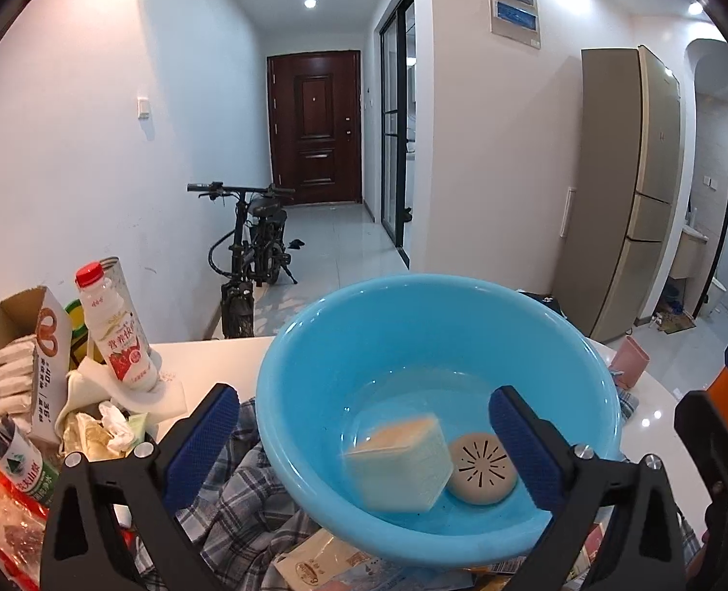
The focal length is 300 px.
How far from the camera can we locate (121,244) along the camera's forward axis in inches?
30.17

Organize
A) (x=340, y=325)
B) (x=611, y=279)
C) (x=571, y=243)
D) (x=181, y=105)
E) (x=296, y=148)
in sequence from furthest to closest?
(x=296, y=148) > (x=571, y=243) > (x=611, y=279) > (x=181, y=105) > (x=340, y=325)

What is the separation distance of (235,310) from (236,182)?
139.7cm

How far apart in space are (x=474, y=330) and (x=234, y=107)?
2.459 metres

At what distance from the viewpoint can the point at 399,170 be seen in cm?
221.8

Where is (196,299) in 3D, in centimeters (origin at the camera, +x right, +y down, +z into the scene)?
(-88.9, 1.7, 140.6)

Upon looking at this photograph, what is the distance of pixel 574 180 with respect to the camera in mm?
1349

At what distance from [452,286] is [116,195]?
107.4cm

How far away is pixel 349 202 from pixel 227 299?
2.998 m

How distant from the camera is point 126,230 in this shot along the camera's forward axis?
0.791 meters

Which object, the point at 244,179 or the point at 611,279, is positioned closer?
the point at 611,279

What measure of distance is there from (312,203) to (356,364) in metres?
3.764

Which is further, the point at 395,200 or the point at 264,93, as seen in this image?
the point at 264,93

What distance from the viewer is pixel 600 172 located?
111.6 cm

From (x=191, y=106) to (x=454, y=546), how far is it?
6.060 ft

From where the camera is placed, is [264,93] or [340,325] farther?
[264,93]

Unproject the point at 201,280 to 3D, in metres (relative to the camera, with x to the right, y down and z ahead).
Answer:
(-0.898, -0.084, 1.468)

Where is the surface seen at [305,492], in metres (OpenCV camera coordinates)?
(-0.031, 0.103, 0.129)

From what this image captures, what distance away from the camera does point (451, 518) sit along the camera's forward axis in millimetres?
198

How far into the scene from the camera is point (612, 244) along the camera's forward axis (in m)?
1.136

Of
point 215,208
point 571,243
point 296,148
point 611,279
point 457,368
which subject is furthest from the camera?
point 296,148

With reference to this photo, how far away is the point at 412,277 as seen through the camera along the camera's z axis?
0.340m

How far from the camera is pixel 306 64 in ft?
9.208
